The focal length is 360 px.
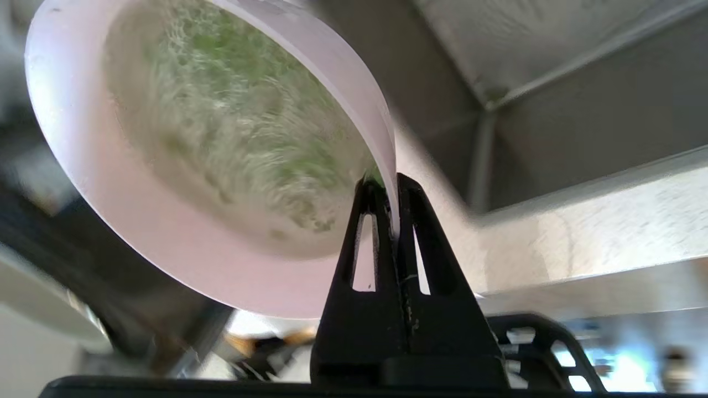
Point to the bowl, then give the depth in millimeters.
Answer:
(166,232), 155 millimeters

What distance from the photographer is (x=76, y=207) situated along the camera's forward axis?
345 millimetres

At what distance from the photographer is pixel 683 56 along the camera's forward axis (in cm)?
32.6

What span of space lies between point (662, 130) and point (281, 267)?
32.4 centimetres

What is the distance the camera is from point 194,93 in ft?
0.469

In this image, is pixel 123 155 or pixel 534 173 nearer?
pixel 123 155

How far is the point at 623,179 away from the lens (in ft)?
0.928

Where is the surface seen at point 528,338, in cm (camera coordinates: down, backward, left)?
(16.4, -41.7, -20.4)

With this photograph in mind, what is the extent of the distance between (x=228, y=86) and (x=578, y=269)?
0.360 metres

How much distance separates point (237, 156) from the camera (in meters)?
0.162

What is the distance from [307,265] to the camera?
16.7cm

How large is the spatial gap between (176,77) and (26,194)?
0.302 meters

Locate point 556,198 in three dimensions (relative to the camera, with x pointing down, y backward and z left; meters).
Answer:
(-0.001, -0.318, -0.180)

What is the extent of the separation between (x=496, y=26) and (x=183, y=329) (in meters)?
0.514

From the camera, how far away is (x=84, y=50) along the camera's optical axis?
11.4cm

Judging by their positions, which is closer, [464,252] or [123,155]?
[123,155]

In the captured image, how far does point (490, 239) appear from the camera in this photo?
37.2 cm

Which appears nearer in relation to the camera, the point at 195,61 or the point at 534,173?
the point at 195,61
